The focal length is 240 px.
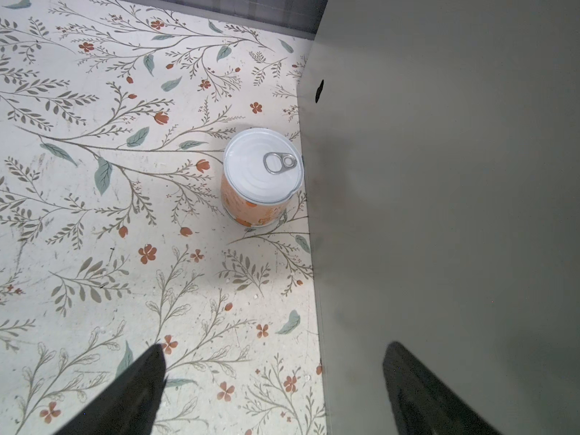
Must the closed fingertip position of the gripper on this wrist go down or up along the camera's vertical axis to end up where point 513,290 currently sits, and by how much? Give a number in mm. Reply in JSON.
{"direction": "up", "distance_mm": 26}

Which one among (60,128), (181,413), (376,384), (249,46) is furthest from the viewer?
(249,46)

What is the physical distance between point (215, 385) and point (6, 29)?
0.428 meters

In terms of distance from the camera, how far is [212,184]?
0.267 meters

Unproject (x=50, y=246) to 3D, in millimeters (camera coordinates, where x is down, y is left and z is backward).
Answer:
(24, 215, -204)

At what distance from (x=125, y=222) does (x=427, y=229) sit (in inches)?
9.91

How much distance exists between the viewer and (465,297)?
0.111 meters

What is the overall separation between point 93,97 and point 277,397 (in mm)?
351

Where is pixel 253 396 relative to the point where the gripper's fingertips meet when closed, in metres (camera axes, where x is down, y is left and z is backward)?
(0.095, 0.026, -0.118)

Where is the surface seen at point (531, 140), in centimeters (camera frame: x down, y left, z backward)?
(-2.5, -8.3, -9.0)

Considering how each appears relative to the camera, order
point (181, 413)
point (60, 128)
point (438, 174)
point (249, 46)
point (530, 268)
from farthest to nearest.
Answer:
point (249, 46), point (60, 128), point (181, 413), point (438, 174), point (530, 268)

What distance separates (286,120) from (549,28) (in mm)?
265

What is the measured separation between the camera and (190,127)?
11.15 inches

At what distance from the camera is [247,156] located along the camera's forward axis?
222mm

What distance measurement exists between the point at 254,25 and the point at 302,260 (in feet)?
1.189

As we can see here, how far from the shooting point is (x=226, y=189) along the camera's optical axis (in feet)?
0.746

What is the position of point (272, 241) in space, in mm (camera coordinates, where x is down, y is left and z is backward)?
(24, 20, -265)

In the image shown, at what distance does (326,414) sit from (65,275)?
0.259m

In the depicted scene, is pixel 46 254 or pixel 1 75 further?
pixel 1 75

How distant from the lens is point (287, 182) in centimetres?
22.5

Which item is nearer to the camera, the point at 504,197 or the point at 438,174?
the point at 504,197

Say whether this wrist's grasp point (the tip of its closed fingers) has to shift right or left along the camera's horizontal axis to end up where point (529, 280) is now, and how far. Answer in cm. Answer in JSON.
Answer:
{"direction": "right", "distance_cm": 8.9}

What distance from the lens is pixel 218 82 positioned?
1.042 feet

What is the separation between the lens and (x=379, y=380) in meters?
0.161

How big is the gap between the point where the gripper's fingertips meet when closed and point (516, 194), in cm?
10.7

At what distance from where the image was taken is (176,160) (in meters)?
0.265
